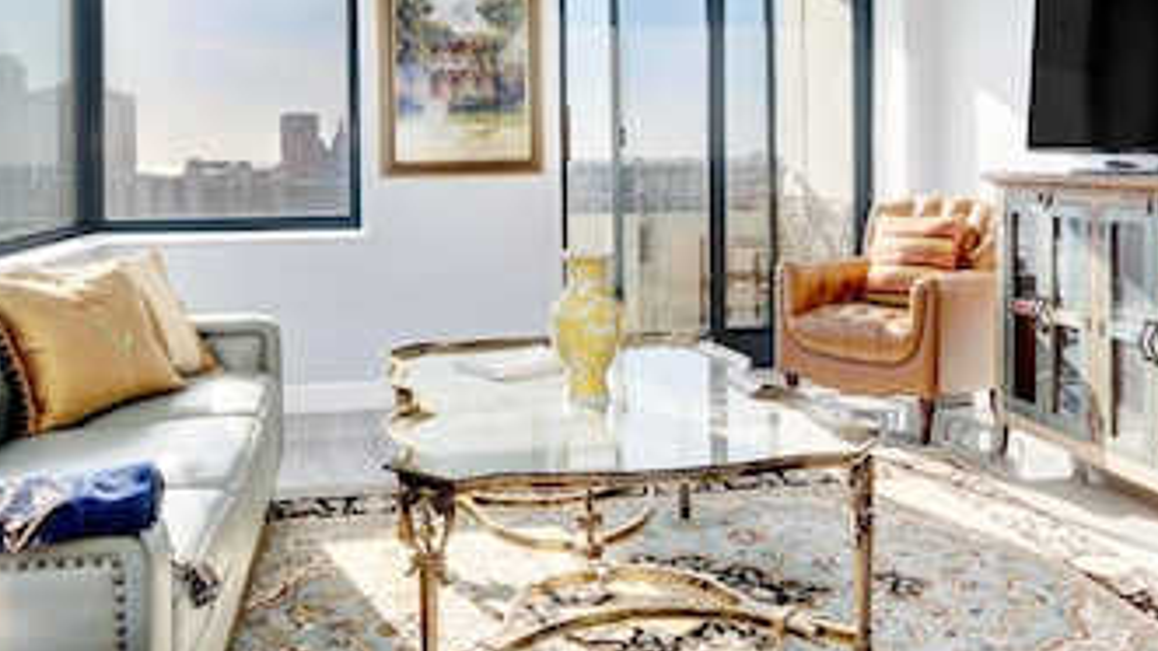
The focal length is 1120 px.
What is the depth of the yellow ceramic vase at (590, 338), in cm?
277.3
